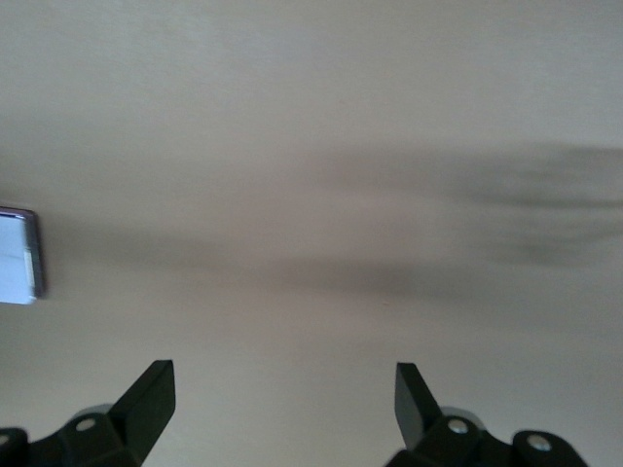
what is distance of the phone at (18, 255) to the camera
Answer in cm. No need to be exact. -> approximately 32 centimetres
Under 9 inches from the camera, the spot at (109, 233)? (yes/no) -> no
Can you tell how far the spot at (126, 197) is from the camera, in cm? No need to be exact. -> approximately 31 centimetres
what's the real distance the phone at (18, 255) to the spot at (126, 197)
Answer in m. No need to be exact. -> approximately 0.11 metres
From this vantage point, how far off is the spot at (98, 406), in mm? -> approximately 395 millimetres
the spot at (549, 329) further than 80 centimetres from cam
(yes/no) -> no
